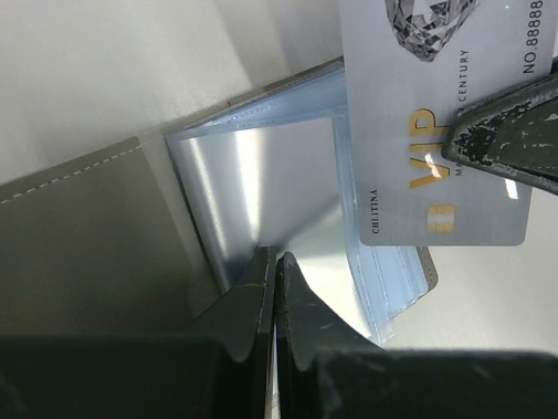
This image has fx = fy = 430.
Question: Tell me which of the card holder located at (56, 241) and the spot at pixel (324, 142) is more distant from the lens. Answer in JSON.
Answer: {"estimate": "spot at pixel (324, 142)"}

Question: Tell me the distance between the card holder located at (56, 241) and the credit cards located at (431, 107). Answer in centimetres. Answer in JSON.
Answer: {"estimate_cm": 11.3}

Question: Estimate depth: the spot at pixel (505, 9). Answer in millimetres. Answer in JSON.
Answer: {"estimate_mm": 108}

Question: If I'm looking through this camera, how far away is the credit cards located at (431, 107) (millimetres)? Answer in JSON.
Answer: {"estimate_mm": 122}

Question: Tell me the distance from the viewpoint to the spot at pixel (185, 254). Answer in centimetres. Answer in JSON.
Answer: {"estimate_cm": 13.9}

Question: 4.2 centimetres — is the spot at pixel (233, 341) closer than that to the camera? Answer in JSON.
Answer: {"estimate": false}

